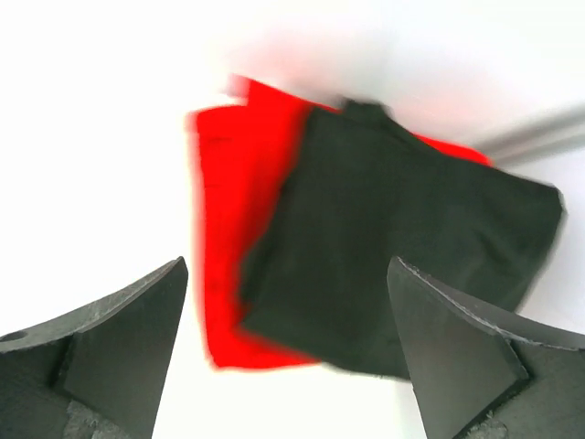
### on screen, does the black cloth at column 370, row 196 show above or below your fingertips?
Above.

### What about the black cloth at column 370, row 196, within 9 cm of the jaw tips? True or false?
False.

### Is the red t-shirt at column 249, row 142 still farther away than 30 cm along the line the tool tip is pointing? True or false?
False.

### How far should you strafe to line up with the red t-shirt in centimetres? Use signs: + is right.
-2.7

